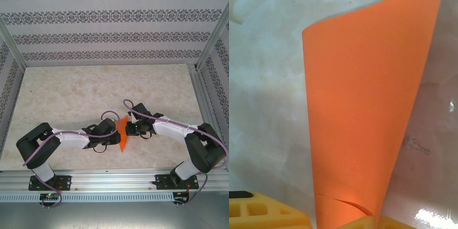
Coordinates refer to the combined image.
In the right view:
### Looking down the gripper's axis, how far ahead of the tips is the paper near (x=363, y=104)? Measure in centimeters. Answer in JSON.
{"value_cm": 5.0}

